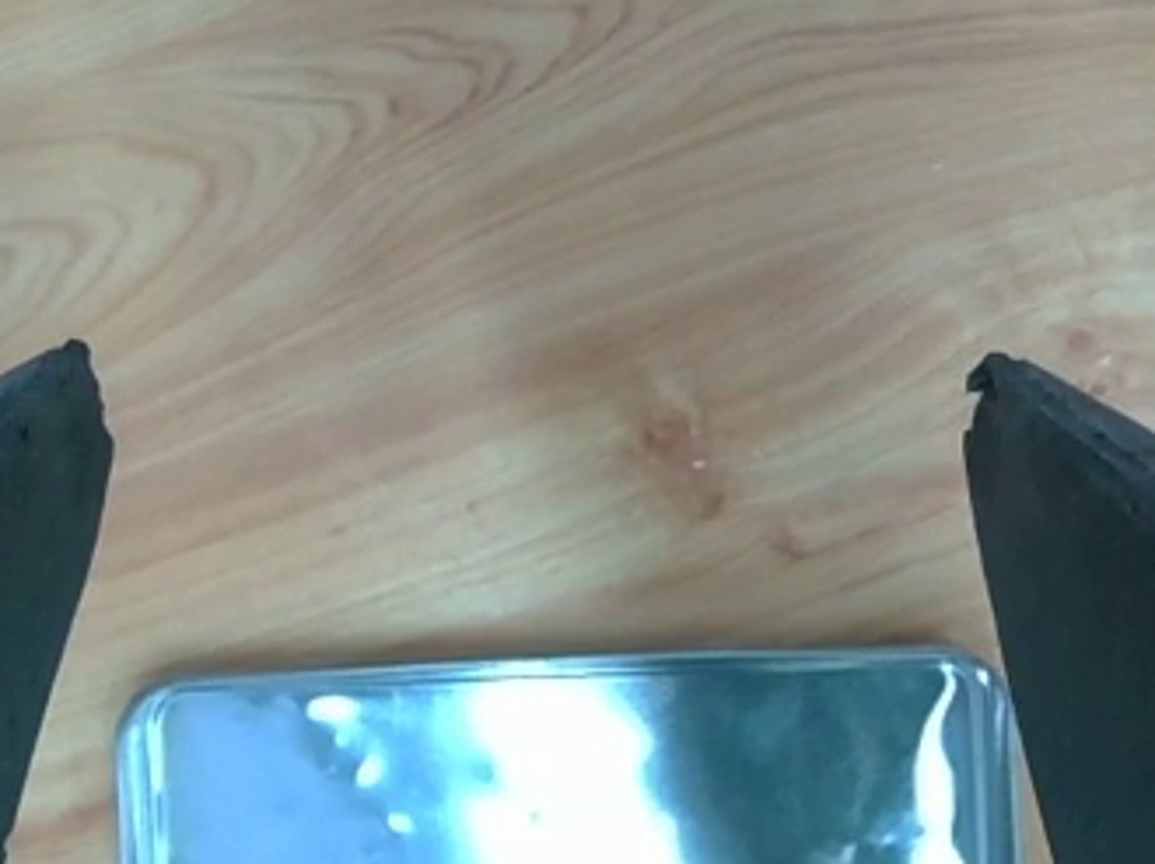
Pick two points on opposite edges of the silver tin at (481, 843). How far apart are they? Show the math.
True size ≈ 19.9 cm
Opposite edges: (124, 843), (1016, 843)
Size in pixels = 1016 - 124 = 892 px
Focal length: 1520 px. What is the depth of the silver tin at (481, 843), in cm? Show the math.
Distance = focal length × true size / size in pixels = 1520 × 19.9 / 892 = 33.9 cm
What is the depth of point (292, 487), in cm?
33.9
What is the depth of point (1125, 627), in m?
0.111
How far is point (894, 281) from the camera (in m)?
0.335
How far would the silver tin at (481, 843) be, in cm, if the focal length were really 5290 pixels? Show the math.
Distance = focal length × true size / size in pixels = 5290 × 19.9 / 892 = 118.0 cm
